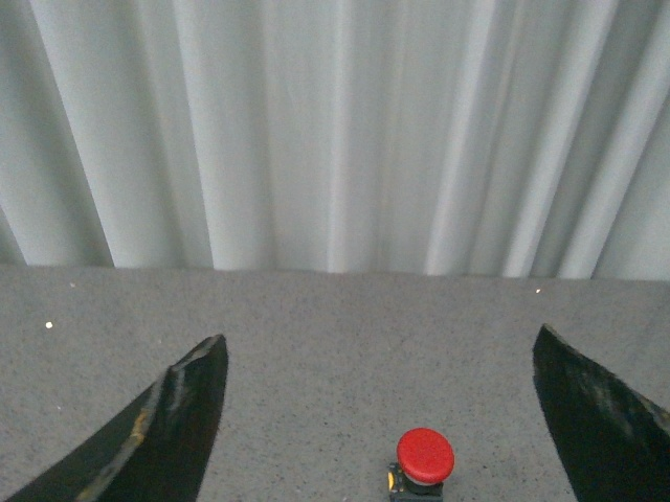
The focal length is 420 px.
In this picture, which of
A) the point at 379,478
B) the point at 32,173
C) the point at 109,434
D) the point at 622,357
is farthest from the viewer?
the point at 32,173

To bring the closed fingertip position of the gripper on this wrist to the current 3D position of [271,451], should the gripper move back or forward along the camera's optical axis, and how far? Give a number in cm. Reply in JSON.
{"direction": "forward", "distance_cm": 24.9}

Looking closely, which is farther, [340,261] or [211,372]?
[340,261]

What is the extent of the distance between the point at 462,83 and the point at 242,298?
0.364 m

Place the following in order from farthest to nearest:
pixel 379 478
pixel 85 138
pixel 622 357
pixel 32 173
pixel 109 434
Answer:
pixel 32 173
pixel 85 138
pixel 622 357
pixel 379 478
pixel 109 434

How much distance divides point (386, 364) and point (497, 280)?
236mm

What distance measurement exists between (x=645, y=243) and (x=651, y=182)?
0.287ft

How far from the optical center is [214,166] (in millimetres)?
510

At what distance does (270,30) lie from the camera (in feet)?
1.483

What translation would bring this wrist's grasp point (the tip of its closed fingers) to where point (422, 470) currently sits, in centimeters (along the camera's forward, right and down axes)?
(15.8, 4.6, 11.2)

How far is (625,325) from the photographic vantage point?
498mm

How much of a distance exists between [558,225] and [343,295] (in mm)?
305

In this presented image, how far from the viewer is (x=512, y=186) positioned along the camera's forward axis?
21.14 inches

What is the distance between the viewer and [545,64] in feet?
1.519

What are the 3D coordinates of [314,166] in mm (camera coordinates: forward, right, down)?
(520, -25, -113)

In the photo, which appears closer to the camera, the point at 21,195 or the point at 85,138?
the point at 85,138

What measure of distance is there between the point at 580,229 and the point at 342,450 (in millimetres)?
430

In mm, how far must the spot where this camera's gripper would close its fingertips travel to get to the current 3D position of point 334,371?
340

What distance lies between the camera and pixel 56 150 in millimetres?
534

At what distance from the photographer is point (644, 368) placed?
1.439 ft

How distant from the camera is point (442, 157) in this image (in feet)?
1.674

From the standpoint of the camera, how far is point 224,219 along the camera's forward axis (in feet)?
1.793

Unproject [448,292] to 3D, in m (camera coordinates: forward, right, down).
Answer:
(0.554, 0.151, 0.046)

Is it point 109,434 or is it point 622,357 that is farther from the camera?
point 622,357

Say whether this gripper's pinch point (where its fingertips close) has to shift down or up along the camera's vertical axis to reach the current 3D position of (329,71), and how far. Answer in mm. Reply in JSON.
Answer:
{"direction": "up", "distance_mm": 229}

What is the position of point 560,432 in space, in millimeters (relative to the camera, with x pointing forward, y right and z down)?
(87, 47, 37)

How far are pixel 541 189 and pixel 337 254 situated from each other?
271 millimetres
